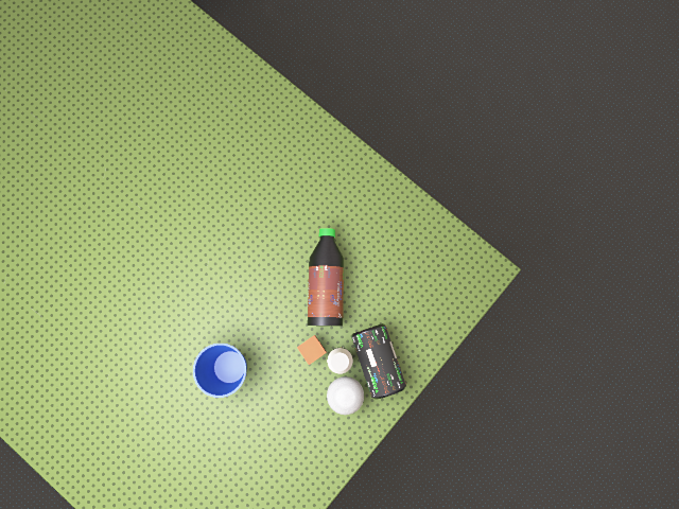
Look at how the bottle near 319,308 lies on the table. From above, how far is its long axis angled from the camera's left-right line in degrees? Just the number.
89

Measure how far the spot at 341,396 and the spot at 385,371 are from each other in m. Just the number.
0.09

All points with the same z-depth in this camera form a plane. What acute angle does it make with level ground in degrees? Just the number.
8

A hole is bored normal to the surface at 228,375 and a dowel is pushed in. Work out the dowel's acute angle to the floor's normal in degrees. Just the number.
1

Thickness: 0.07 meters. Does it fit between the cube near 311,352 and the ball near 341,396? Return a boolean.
False

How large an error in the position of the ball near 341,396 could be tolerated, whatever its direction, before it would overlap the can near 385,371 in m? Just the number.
0.01

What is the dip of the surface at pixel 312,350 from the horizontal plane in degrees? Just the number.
0

